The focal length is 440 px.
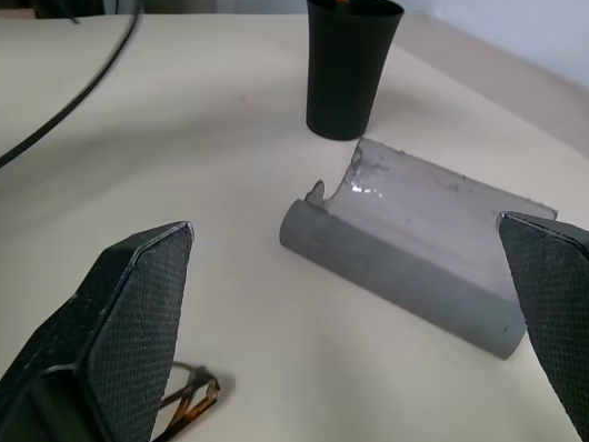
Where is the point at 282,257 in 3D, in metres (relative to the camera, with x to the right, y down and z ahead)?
(-0.007, 0.024, 0.289)

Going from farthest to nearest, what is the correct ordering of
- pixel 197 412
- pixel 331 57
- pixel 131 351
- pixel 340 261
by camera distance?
pixel 331 57
pixel 340 261
pixel 197 412
pixel 131 351

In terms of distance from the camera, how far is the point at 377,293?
27.0 cm

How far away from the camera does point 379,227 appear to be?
0.314m

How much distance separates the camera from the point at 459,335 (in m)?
0.252

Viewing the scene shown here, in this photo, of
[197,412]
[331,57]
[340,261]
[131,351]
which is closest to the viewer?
[131,351]

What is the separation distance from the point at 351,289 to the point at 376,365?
0.054m

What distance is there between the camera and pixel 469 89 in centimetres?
56.6

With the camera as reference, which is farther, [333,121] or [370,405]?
[333,121]

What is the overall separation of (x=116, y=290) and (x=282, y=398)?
167mm

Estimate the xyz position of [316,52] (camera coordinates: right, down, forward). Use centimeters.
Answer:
(1.8, -14.2, 36.6)

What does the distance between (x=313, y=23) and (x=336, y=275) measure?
208 millimetres

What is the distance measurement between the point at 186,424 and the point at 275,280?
101 millimetres

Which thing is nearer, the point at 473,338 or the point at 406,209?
the point at 473,338

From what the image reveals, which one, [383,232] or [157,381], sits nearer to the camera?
[157,381]

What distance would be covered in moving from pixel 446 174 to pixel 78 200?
263 millimetres

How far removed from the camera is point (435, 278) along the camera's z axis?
0.815 feet

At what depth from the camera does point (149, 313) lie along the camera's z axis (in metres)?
0.075

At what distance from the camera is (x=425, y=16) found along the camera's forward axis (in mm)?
820

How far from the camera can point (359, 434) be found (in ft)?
0.660

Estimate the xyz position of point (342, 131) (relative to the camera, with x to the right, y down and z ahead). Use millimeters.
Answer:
(46, -84, 410)

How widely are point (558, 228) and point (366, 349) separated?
173 millimetres

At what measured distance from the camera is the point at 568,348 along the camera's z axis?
7.4 cm
